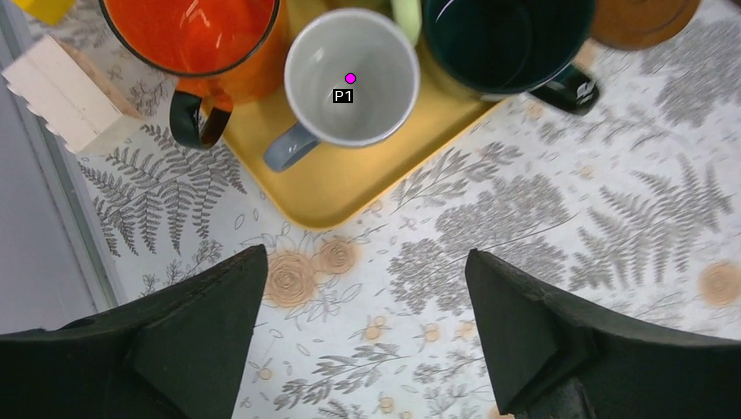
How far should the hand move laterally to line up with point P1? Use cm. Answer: left 1.4
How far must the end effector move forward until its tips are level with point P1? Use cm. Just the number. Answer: 16.2
